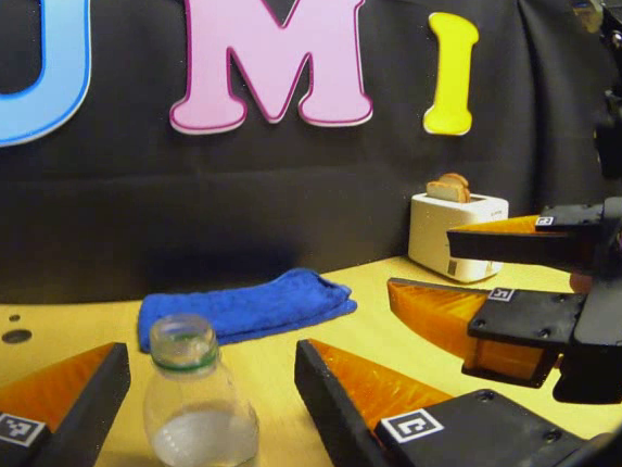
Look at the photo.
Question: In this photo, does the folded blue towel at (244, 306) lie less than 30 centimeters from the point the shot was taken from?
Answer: No.

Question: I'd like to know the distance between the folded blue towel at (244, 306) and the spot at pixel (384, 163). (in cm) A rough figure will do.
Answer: 39 centimeters.

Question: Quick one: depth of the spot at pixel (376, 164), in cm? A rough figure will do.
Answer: 66 centimeters.

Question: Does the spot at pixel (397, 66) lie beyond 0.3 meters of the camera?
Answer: Yes.

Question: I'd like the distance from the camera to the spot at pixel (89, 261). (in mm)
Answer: 483 millimeters.

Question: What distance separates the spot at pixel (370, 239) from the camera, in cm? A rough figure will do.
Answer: 74 centimeters.

